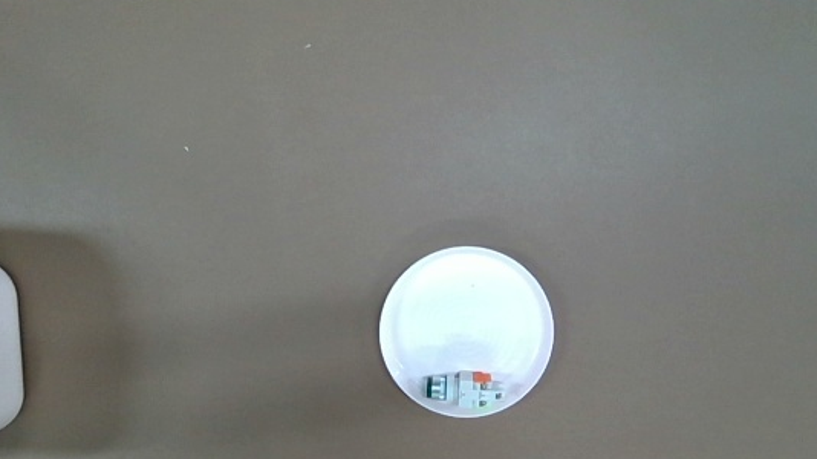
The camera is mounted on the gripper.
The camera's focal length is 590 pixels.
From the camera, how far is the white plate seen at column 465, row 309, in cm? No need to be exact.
approximately 64 centimetres
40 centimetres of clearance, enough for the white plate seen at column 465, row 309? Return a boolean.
true
